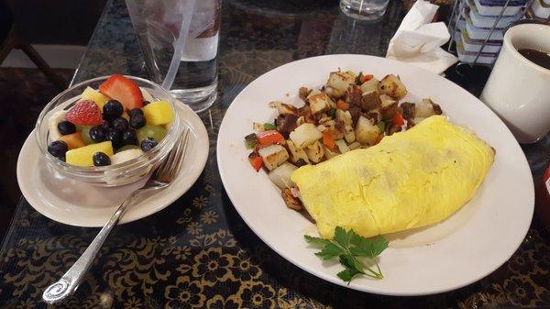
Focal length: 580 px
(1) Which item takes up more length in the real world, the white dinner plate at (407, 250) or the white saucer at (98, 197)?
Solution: white dinner plate
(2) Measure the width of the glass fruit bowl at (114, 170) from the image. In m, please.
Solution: 0.120
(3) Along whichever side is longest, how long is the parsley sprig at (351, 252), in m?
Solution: 0.062
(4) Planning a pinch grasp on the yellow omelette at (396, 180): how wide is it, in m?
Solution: 0.080
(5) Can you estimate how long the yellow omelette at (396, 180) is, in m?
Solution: 0.169
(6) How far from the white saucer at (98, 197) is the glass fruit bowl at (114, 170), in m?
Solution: 0.039
